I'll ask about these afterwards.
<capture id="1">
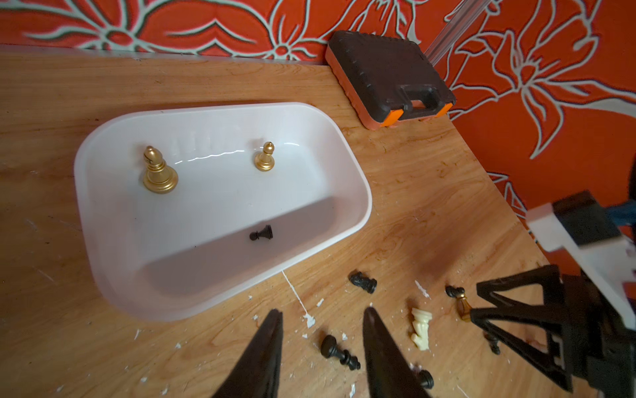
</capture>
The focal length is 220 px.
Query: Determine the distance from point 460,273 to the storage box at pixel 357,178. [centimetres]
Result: That's roughly 24.5 cm.
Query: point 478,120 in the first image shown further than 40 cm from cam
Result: Yes
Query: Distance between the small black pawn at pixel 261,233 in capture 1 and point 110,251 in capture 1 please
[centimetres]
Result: Looks like 12.3 cm.
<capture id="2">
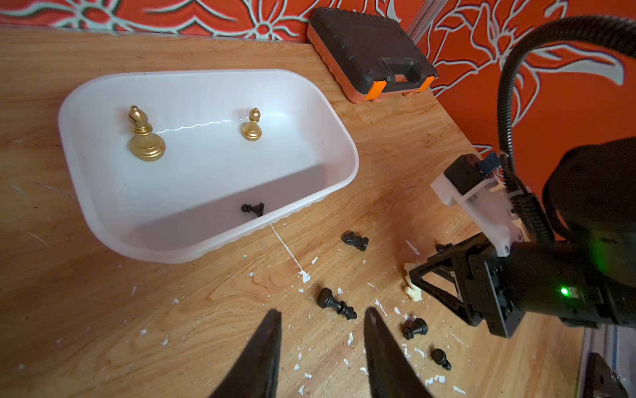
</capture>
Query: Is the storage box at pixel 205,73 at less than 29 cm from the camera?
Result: Yes
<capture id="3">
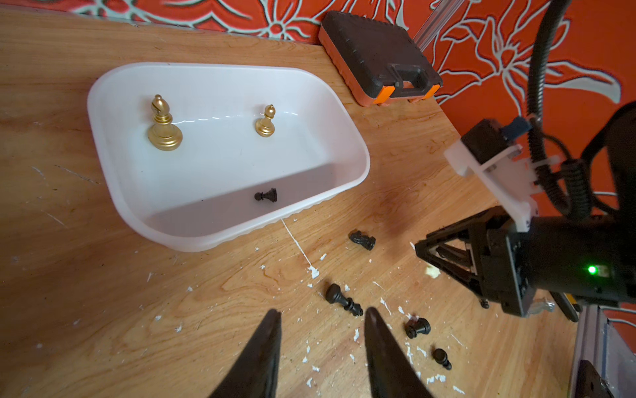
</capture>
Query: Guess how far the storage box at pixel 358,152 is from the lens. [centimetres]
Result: Roughly 28.3 cm from the viewpoint.
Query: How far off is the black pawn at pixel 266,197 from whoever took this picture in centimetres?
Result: 25.3 cm.
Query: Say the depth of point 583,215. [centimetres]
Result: The camera is 15.7 cm from point 583,215.
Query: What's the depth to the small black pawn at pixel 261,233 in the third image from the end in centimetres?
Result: I'd estimate 24.8 cm.
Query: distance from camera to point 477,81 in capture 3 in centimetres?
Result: Approximately 59.7 cm.
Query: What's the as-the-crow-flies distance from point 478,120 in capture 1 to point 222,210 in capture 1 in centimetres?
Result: Approximately 67.1 cm.
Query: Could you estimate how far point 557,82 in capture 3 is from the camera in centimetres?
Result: Estimated at 48.7 cm.
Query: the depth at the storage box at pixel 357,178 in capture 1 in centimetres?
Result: Its depth is about 27.2 cm.
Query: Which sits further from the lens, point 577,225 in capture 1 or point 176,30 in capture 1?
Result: Point 176,30 in capture 1 is the farther one.
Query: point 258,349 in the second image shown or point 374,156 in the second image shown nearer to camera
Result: Point 258,349 in the second image shown is closest.
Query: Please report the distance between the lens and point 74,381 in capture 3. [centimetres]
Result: Around 14.5 cm.
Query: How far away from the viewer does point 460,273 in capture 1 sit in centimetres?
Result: Around 36.1 cm.
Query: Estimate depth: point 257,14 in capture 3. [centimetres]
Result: 38.3 cm, roughly.
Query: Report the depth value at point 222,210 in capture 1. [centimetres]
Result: The camera is 24.4 cm from point 222,210 in capture 1.
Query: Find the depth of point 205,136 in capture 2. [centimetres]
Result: Depth: 26.4 cm.
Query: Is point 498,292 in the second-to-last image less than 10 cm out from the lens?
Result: No
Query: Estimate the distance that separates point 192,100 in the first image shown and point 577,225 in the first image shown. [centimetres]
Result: Estimated: 41.4 cm.
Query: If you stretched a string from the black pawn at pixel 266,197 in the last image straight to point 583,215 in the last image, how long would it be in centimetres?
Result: Around 26.5 cm, point to point.
